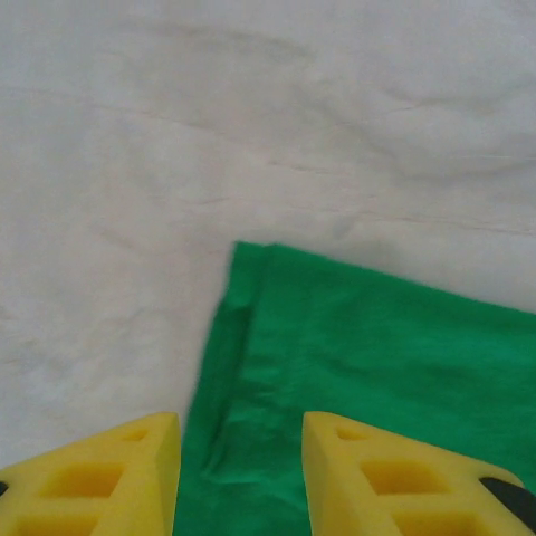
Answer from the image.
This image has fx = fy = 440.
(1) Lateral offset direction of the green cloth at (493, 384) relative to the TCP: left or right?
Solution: Right, that's it.
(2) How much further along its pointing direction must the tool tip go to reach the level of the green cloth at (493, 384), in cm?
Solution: The green cloth at (493, 384): 3.6 centimetres.
